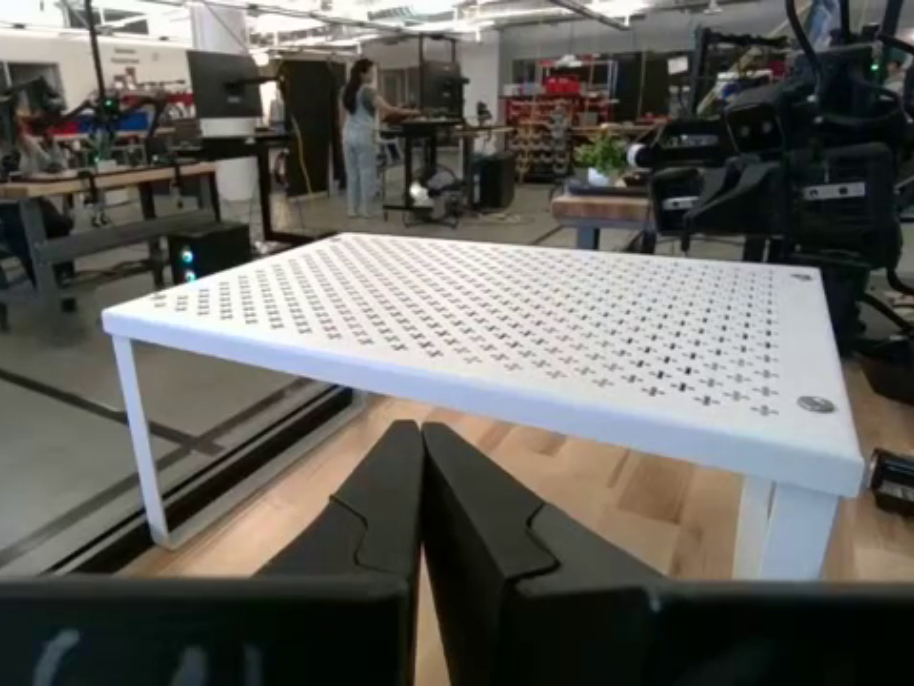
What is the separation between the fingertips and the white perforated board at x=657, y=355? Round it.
From the end effector fingertips to the white perforated board at x=657, y=355 it is 16 cm.
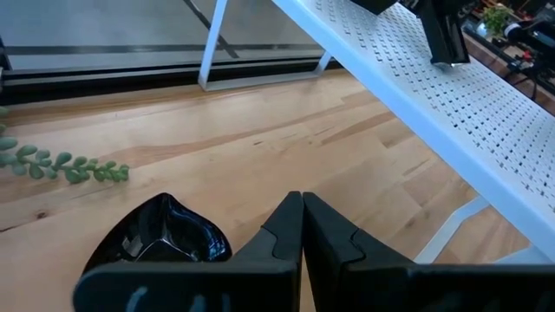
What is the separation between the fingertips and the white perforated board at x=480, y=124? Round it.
From the end effector fingertips to the white perforated board at x=480, y=124 it is 15 cm.
